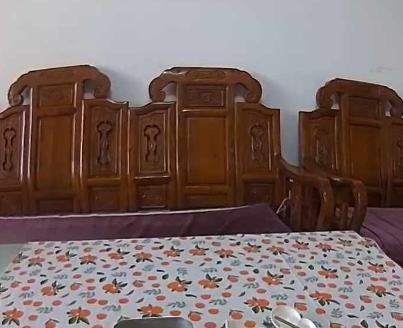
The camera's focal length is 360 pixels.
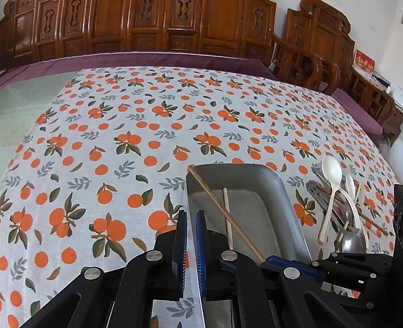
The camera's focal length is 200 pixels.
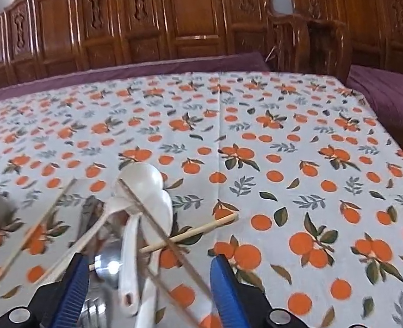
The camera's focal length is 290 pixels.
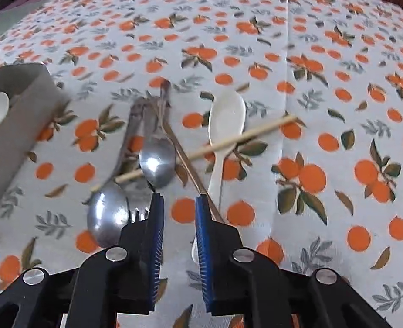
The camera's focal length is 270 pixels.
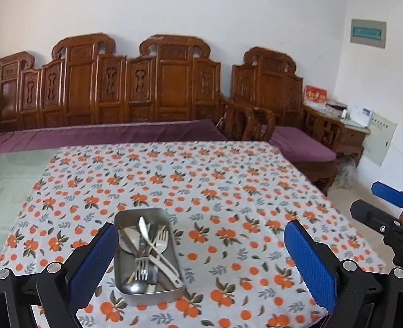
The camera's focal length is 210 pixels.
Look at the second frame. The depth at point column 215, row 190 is 0.28 m.
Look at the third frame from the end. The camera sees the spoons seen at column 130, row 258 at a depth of 0.23 m.
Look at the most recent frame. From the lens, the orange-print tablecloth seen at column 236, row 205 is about 0.58 m away.
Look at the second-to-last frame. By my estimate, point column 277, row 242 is 0.18 m from the camera.
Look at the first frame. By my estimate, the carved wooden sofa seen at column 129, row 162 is 1.63 m from the camera.
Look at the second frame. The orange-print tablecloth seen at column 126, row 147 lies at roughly 0.31 m from the camera.
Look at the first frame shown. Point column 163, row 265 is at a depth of 0.82 m.
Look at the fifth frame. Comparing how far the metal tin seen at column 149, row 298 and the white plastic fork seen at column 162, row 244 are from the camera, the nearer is the metal tin.
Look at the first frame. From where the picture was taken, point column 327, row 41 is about 1.73 m away.
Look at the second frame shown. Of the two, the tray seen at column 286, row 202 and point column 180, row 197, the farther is point column 180, row 197.
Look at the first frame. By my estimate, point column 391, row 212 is 1.56 m from the camera.
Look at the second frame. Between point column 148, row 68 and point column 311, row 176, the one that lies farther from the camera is point column 148, row 68.
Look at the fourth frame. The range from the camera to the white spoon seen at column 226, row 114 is 0.24 m.
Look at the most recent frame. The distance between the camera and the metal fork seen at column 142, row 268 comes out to 0.34 m.
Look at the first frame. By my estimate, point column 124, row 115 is 1.65 m from the camera.
